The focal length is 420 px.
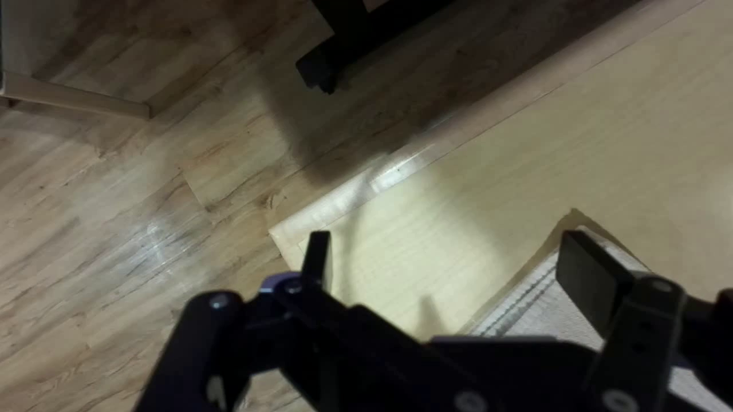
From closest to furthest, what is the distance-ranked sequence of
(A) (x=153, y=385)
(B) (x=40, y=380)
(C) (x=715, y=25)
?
(A) (x=153, y=385), (C) (x=715, y=25), (B) (x=40, y=380)

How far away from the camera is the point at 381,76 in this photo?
1.132 metres

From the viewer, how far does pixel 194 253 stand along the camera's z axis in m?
1.263

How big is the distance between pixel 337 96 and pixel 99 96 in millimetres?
617

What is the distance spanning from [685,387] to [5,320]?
1.831m

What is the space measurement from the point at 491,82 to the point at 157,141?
96.8cm

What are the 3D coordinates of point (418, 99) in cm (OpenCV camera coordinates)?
(13.4, -28.9, 112.2)

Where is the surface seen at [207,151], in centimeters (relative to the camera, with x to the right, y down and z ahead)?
(-47.3, -16.4, 122.9)

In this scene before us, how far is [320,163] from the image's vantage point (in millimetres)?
1178

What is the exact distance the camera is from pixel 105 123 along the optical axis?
1.276 meters

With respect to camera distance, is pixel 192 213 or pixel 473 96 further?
pixel 192 213

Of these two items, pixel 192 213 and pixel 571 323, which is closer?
pixel 571 323

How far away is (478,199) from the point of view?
36.0 cm

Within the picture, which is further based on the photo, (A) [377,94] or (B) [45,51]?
(B) [45,51]

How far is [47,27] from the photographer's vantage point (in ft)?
4.205

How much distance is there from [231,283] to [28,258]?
711 mm

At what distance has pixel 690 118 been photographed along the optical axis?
13.05 inches

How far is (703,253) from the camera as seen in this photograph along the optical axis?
1.104 ft

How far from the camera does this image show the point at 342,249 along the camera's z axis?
0.382m

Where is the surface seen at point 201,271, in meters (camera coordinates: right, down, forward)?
(-0.504, 0.193, 1.264)

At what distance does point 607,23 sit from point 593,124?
0.083 metres

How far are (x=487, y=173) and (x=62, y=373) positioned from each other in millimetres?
1617

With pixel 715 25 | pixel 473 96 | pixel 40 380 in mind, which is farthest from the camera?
pixel 40 380
